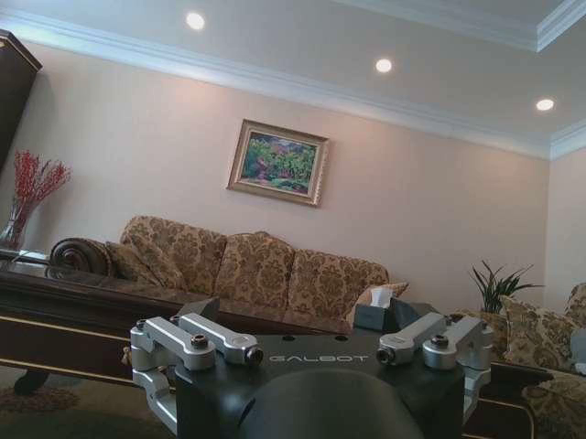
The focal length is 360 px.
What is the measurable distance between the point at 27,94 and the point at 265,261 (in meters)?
2.48

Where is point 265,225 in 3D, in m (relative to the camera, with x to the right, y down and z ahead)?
(-0.204, 0.027, 3.087)

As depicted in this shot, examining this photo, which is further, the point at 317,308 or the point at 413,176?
the point at 413,176

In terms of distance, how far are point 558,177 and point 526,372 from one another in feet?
10.65

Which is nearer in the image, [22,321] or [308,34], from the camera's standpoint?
[22,321]

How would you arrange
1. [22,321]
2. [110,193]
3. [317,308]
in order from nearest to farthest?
1. [22,321]
2. [317,308]
3. [110,193]

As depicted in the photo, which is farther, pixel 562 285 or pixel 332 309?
pixel 562 285

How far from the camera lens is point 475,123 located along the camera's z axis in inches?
137.27

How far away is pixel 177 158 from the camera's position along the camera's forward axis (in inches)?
122.12

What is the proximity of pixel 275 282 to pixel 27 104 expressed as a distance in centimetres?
260.6

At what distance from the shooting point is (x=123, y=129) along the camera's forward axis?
309.4 cm

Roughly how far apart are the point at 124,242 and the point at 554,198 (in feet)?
12.51

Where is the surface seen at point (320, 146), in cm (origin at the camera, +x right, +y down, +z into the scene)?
(29.0, -68.6, 325.7)

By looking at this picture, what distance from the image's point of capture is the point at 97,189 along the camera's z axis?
2974 mm

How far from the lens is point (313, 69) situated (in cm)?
318.8

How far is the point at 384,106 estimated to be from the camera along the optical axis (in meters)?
3.41

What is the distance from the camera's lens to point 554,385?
1.31 meters

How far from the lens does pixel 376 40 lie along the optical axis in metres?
2.71

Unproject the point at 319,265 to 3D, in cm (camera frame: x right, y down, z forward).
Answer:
(23.1, 33.2, 275.4)

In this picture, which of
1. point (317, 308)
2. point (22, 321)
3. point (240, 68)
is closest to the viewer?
point (22, 321)

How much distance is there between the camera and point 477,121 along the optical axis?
347.1 centimetres

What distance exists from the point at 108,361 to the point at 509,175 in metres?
3.73

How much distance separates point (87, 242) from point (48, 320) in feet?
4.25
